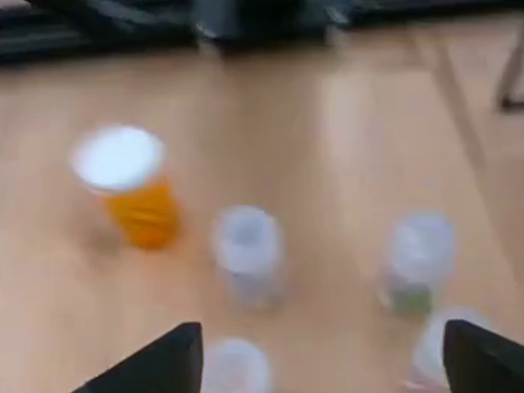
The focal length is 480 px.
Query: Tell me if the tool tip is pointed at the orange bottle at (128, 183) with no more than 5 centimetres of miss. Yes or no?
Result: no
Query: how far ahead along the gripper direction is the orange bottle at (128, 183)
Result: 15.5 centimetres
